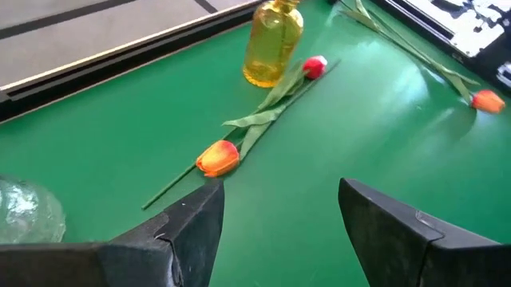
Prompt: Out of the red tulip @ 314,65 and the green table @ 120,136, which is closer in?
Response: The green table.

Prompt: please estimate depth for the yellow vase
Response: 322mm.

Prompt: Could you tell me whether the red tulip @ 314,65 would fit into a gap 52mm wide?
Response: Yes.

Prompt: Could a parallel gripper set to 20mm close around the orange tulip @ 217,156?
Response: No.

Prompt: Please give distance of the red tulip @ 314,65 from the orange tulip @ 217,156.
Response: 221mm.

